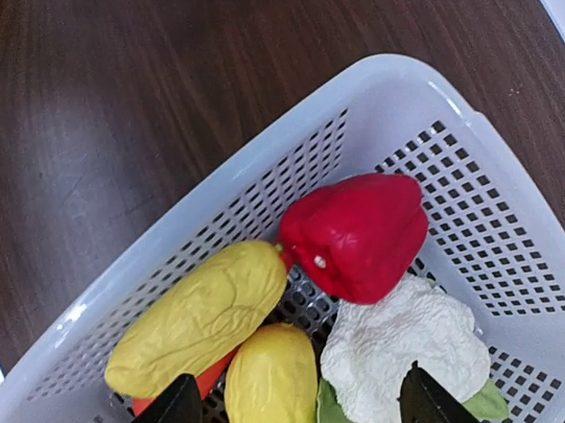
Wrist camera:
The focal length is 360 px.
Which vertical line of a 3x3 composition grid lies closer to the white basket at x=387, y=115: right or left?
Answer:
right
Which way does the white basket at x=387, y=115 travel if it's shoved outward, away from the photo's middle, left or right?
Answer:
right
